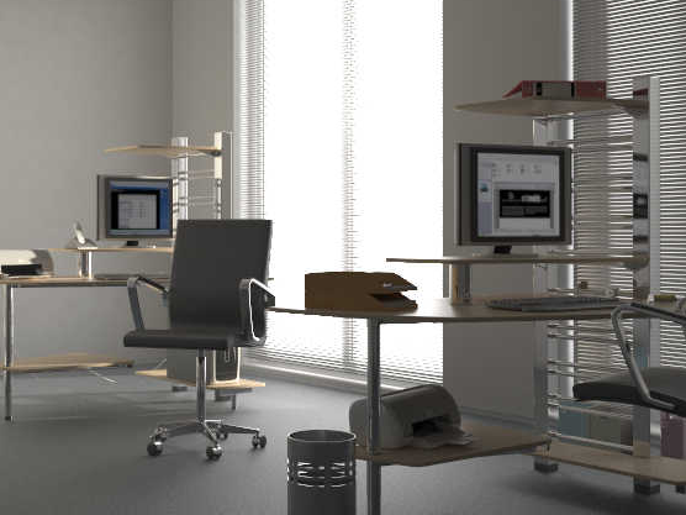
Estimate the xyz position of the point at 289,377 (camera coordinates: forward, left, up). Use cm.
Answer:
(721, 36, -79)

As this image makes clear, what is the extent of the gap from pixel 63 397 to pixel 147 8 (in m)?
3.19

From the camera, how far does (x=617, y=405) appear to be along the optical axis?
14.3 feet

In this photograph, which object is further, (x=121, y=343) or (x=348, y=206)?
(x=121, y=343)

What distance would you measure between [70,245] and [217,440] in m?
1.55

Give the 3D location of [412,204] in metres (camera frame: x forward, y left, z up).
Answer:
(6.44, -0.40, 0.31)

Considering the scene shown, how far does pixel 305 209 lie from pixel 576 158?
7.51 ft

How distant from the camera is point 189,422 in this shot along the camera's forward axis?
502 cm

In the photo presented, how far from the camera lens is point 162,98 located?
323 inches

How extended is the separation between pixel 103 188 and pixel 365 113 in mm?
1778

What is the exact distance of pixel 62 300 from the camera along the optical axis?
302 inches

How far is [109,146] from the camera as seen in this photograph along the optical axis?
7908mm

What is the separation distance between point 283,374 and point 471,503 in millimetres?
3345

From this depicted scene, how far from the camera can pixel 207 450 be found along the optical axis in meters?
4.75

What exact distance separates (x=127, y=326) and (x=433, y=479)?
413cm

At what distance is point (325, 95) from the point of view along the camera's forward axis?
7.20 meters

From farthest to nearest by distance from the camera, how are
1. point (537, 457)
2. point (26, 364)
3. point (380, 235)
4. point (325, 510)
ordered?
point (380, 235), point (26, 364), point (537, 457), point (325, 510)

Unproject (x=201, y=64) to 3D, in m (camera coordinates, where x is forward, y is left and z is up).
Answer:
(7.96, 1.04, 1.42)

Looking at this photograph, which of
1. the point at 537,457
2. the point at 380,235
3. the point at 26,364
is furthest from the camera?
the point at 380,235

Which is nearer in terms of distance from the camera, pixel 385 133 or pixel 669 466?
pixel 669 466

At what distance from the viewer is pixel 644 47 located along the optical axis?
5.28m

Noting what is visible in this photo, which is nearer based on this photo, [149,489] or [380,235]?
[149,489]

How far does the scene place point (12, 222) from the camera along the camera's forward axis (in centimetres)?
742
